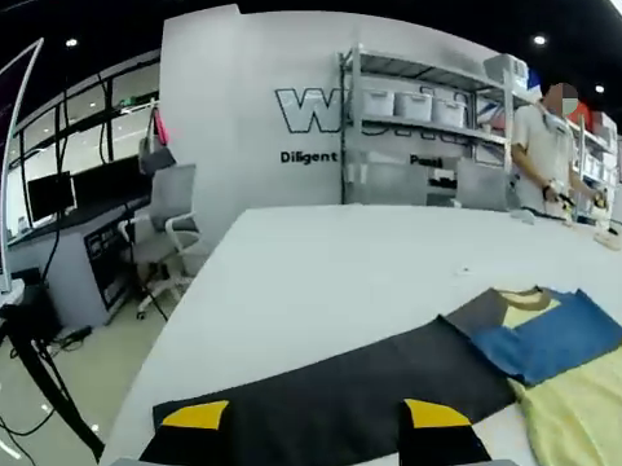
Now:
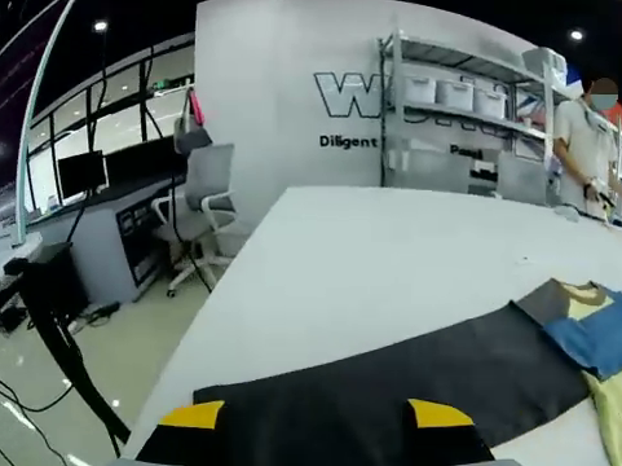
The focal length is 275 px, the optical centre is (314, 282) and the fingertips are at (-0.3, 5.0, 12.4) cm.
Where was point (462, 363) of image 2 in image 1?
[383, 376]
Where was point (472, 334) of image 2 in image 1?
[395, 350]
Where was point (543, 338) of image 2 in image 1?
[469, 349]
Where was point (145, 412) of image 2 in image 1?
[117, 426]
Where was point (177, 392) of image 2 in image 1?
[142, 406]
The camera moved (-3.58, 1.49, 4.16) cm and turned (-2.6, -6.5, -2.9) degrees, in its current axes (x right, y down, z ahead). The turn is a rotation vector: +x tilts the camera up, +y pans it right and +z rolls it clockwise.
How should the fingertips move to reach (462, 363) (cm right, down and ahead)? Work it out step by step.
Match in image 1: (383, 376)
Lens distortion: too large to triangulate
Depth ≈ 19.2 cm
Right of the camera ≈ 11.9 cm
Down from the camera ≈ 6.5 cm
Offset = (right, down, depth) - fingertips = (11.9, 6.5, 19.2) - (-0.3, 5.0, 12.4) = (12.2, 1.5, 6.8) cm
Between the fingers? no
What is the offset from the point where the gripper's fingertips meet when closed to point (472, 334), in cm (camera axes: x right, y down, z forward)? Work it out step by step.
Match in image 1: (395, 350)
Lens distortion: too large to triangulate
Depth ≈ 22.0 cm
Right of the camera ≈ 14.6 cm
Down from the camera ≈ 4.8 cm
Offset = (right, down, depth) - fingertips = (14.6, 4.8, 22.0) - (-0.3, 5.0, 12.4) = (14.9, -0.2, 9.6) cm
Between the fingers? no
